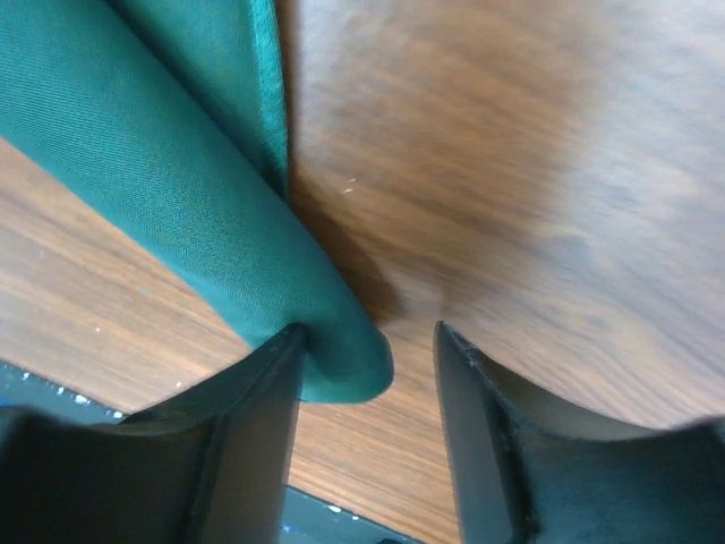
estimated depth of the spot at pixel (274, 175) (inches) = 5.2
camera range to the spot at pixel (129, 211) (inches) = 4.9
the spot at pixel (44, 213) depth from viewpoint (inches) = 6.8
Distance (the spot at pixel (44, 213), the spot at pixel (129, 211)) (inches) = 3.1
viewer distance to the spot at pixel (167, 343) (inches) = 8.5
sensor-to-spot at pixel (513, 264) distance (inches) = 5.4
